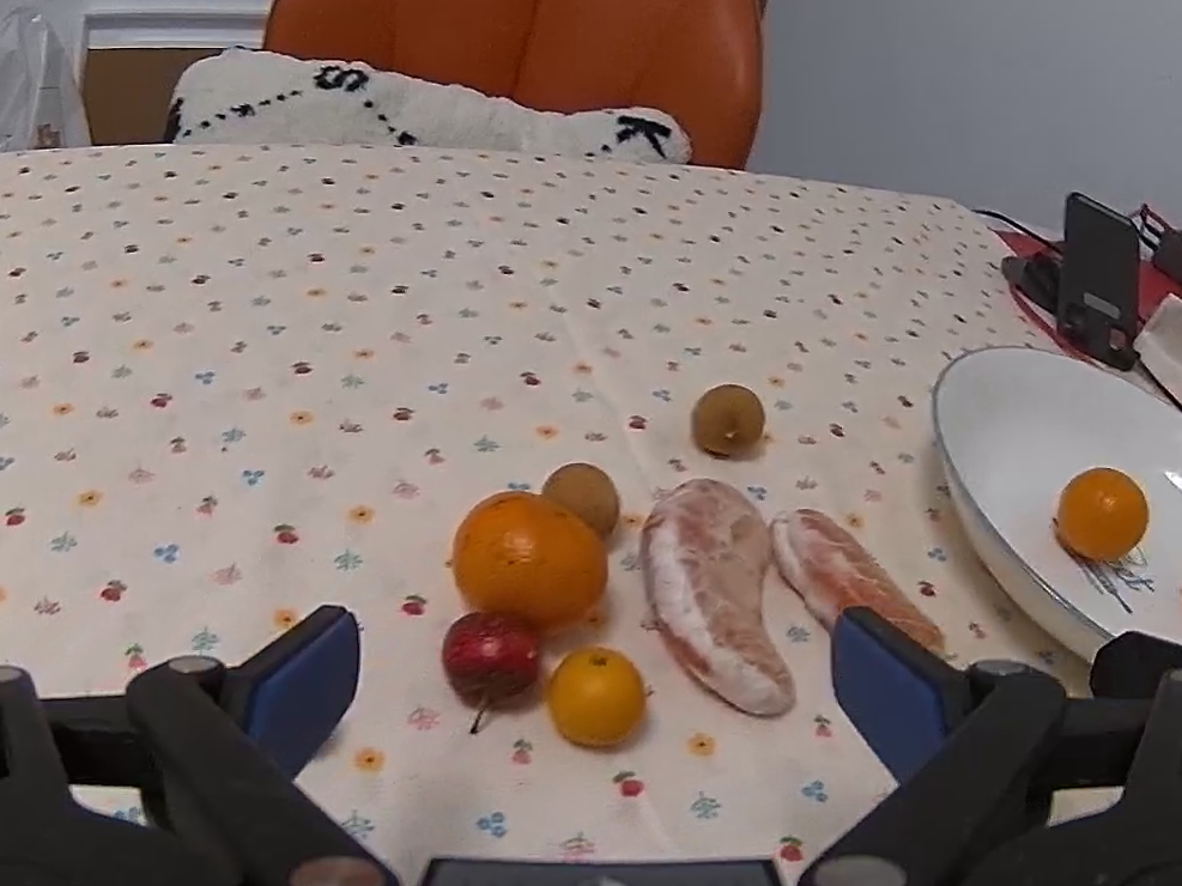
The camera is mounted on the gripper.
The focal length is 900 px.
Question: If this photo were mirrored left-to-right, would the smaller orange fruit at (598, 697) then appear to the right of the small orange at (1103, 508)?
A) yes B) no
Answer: A

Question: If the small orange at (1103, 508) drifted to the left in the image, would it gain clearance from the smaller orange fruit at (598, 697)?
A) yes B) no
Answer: B

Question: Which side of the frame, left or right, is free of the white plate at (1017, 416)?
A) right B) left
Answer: B

